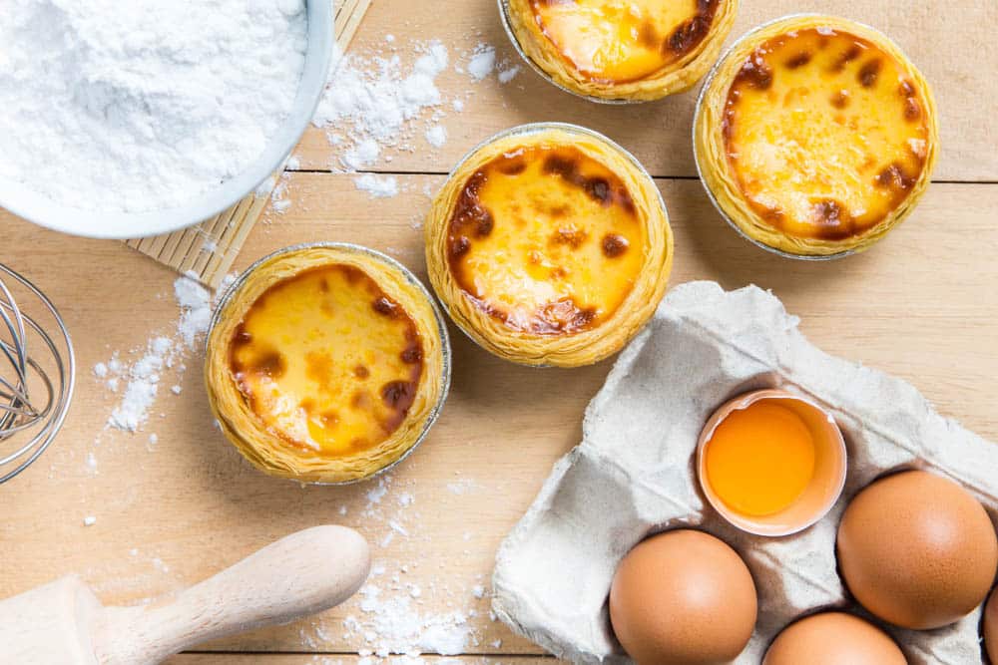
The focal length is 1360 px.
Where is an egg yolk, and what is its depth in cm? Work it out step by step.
Pixel: (760, 459)
Opposite edges: (732, 509), (789, 409)
Size in pixels = √((789 − 732)² + (509 − 409)²) = 115 px
True size ≈ 3.5 cm
Distance from the camera = focal length × true size / size in pixels = 1360 × 3.5 / 115 = 41.4 cm
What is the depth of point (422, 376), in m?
0.406
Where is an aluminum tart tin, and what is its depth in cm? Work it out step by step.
Pixel: (540, 129)
Opposite edges: (471, 338), (576, 126)
Size in pixels = √((576 − 471)² + (338 − 126)²) = 237 px
True size ≈ 7.2 cm
Distance from the camera = focal length × true size / size in pixels = 1360 × 7.2 / 237 = 41.3 cm
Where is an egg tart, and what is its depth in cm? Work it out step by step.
Pixel: (549, 245)
Opposite edges: (439, 191), (659, 299)
Size in pixels = √((659 − 439)² + (299 − 191)²) = 245 px
True size ≈ 7.3 cm
Distance from the camera = focal length × true size / size in pixels = 1360 × 7.3 / 245 = 40.5 cm
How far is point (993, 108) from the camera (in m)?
0.432
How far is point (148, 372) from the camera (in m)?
0.431
